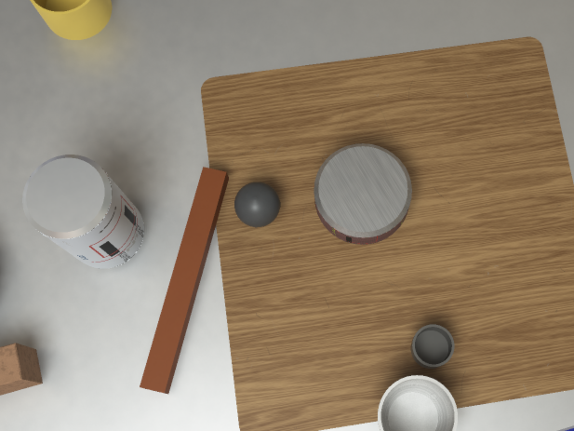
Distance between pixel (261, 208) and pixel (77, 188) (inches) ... 6
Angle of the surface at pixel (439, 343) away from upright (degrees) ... 90
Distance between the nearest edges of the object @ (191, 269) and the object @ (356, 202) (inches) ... 3
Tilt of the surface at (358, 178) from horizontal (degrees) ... 0
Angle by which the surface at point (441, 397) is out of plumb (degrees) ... 10
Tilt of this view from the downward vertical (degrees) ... 15
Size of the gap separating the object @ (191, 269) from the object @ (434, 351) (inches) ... 7
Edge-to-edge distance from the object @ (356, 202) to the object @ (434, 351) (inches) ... 3
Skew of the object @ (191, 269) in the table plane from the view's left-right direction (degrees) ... 76
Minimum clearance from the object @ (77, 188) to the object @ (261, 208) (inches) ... 3
